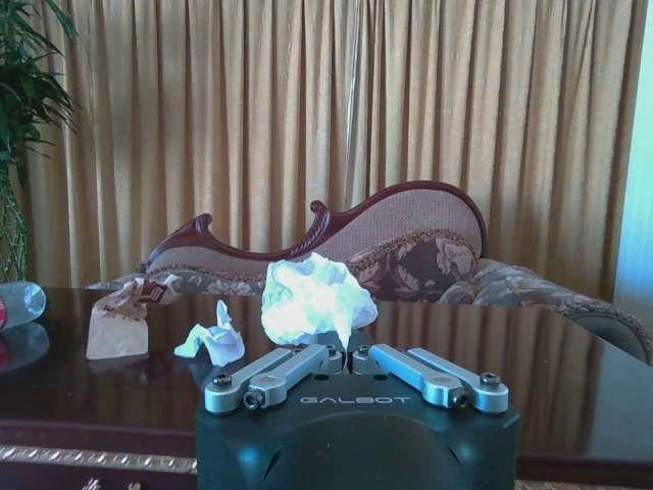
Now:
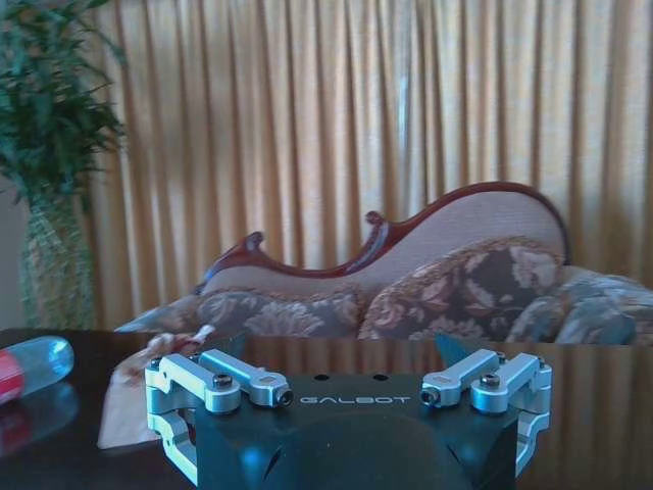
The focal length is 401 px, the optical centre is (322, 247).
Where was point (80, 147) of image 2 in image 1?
[22, 116]
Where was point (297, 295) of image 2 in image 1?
[242, 275]
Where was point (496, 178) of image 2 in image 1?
[429, 178]
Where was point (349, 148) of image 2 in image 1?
[298, 140]
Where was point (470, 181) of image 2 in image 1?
[407, 179]
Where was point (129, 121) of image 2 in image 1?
[73, 94]
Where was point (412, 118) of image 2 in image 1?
[358, 117]
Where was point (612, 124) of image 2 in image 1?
[529, 138]
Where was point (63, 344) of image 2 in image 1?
[37, 289]
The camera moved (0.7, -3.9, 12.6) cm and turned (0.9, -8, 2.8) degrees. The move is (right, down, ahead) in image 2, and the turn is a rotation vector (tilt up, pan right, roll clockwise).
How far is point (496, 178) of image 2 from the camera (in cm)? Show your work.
In image 1: (429, 178)
Lens distortion: small
Without the rotation = (429, 178) rotated by (-0.9, 8, -2.8) degrees = (488, 175)
Shift in x = 488 − 496 = -8 px, too small to triangulate
Depth ≈ 216.4 cm
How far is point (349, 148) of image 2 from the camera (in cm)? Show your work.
In image 1: (298, 140)
Lens distortion: small
Without the rotation = (298, 140) rotated by (-0.9, 8, -2.8) degrees = (349, 147)
Shift in y = 147 − 148 = -1 px, too small to triangulate
Depth ≈ 231.0 cm
